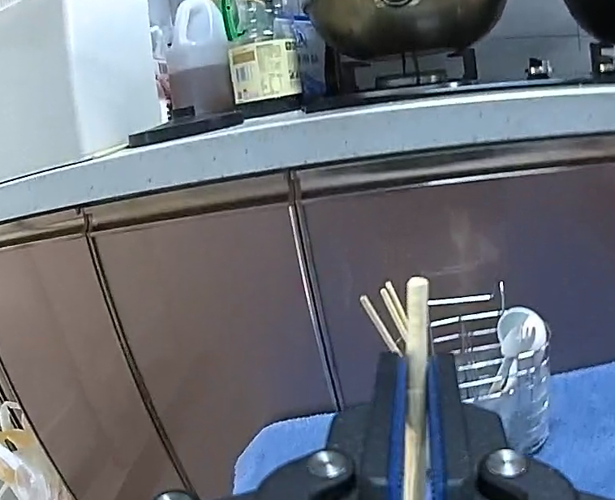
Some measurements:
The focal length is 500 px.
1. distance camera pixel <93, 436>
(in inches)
I'd say 26.4 in.
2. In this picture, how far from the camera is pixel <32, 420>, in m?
Maybe 0.686 m.
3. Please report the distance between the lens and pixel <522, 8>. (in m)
Roughly 0.890 m.
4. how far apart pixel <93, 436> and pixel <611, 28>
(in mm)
Looks like 1022 mm.
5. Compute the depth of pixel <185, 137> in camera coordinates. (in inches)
Approximately 20.3 in.
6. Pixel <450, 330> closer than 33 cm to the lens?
no
